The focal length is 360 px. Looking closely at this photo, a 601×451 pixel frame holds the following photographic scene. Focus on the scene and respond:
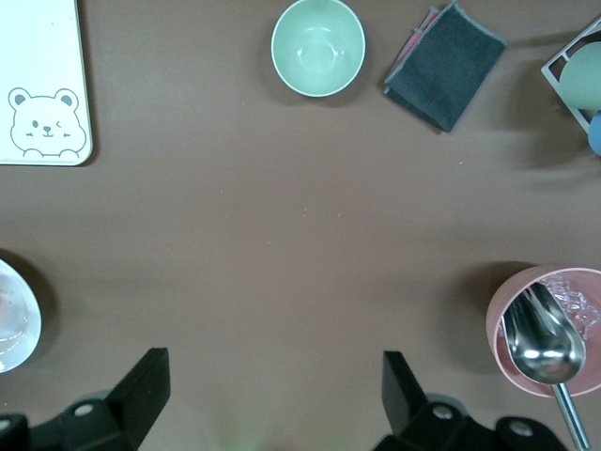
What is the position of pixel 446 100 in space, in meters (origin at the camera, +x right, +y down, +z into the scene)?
(0.200, -0.177, 0.503)

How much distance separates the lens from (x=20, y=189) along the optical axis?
56.8 centimetres

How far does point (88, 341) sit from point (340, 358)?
432mm

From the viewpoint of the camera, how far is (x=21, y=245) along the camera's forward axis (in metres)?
0.59

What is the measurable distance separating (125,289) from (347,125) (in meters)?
0.44

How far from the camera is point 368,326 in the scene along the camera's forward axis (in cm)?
59.5

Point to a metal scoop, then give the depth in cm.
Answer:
[539,338], 51.6 cm

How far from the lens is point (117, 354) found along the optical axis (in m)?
0.62

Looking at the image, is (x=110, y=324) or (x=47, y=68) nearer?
(x=47, y=68)

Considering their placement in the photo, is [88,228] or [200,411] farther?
[200,411]

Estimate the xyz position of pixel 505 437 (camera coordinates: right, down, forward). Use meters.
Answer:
(0.053, 0.054, 0.093)

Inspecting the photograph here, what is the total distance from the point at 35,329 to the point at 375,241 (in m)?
0.57

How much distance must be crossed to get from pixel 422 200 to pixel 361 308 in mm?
196

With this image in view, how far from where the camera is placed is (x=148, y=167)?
55.3cm

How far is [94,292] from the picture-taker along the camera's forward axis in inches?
23.66

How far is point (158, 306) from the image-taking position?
60.2cm

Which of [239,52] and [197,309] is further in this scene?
[197,309]

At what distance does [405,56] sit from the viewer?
49.0 centimetres
